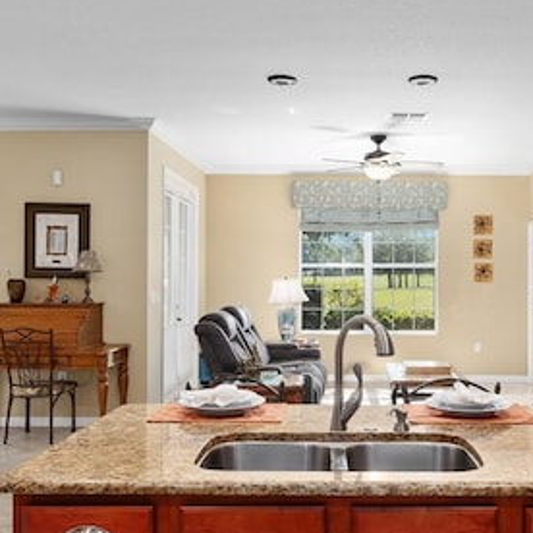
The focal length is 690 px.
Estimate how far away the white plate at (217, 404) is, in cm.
231.4
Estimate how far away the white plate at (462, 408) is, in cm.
230.5
